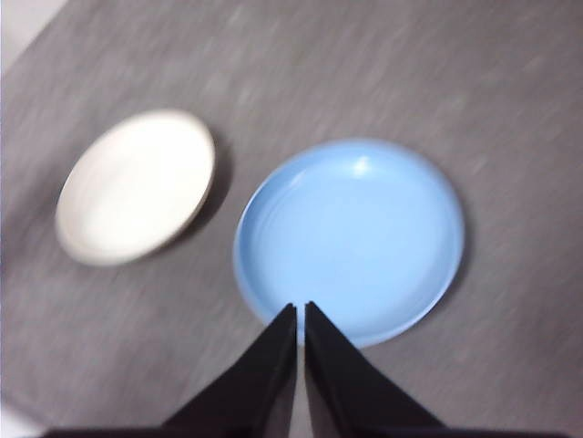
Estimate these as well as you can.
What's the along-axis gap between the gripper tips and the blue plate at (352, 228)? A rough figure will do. Approx. 25cm
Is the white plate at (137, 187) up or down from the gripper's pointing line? Down
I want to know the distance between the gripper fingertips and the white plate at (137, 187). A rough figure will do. Approx. 42cm
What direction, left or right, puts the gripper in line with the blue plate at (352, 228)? Right
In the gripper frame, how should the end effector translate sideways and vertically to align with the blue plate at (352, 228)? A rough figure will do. Right by 5cm, down by 8cm
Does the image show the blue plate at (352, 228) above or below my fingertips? Above
